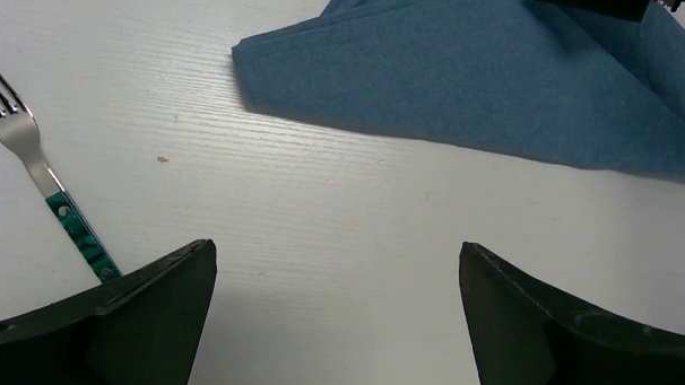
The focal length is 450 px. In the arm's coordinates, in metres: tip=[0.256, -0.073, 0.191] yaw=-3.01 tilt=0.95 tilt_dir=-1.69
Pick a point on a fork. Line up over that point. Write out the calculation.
Fork: at (18, 134)
Going straight down, the gripper lands at: (263, 230)
Offset right in the picture ≈ -0.154 m
Offset up in the picture ≈ 0.062 m
Picture right, in the arm's axes = (cos(yaw), sin(yaw)) = (cos(-3.01), sin(-3.01)) = (-0.991, -0.131)
Picture up, in the arm's axes = (-sin(yaw), cos(yaw)) = (0.131, -0.991)
Move = offset right * picture right + offset up * picture up = -0.154 * (-0.991, -0.131) + 0.062 * (0.131, -0.991) = (0.161, -0.041) m
Goal = tip + move = (0.256, -0.073) + (0.161, -0.041) = (0.417, -0.114) m
Length of the move = sqrt(0.161^2 + (-0.041)^2) = 0.166 m
Already lined up (within 0.02 m)? 0.166 >= 0.02, so no
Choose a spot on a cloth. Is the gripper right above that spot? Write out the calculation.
Cloth: at (433, 45)
Going straight down, the gripper lands at: (263, 230)
Offset right in the picture ≈ 0.132 m
Offset up in the picture ≈ 0.148 m
Picture right, in the arm's axes = (cos(yaw), sin(yaw)) = (cos(-3.01), sin(-3.01)) = (-0.991, -0.131)
Picture up, in the arm's axes = (-sin(yaw), cos(yaw)) = (0.131, -0.991)
Move = offset right * picture right + offset up * picture up = 0.132 * (-0.991, -0.131) + 0.148 * (0.131, -0.991) = (-0.111, -0.164) m
Goal = tip + move = (0.256, -0.073) + (-0.111, -0.164) = (0.145, -0.237) m
Length of the move = sqrt((-0.111)^2 + (-0.164)^2) = 0.198 m
Lined up (within 0.02 m)? 0.198 >= 0.02, so no
